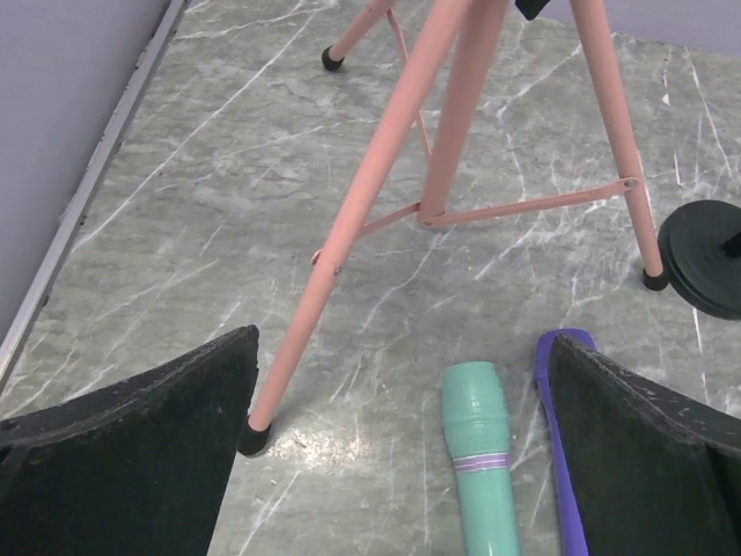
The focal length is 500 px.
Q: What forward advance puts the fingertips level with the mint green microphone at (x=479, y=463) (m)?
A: 0.030 meters
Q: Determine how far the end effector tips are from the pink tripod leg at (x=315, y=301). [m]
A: 0.125 meters
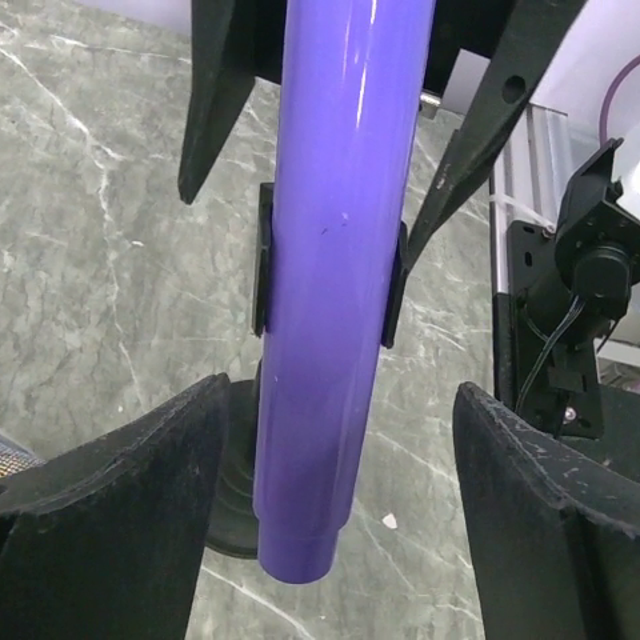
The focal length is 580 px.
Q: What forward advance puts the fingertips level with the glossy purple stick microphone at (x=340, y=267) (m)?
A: 0.016 meters
